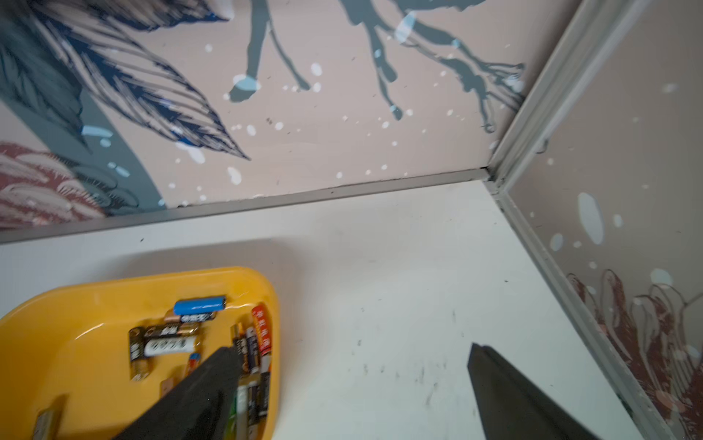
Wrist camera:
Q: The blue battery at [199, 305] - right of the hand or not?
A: no
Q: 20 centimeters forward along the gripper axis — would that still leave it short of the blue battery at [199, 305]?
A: no
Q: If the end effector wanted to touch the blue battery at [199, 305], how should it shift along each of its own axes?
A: left: 17.4 centimeters, down: 12.0 centimeters, forward: 14.7 centimeters
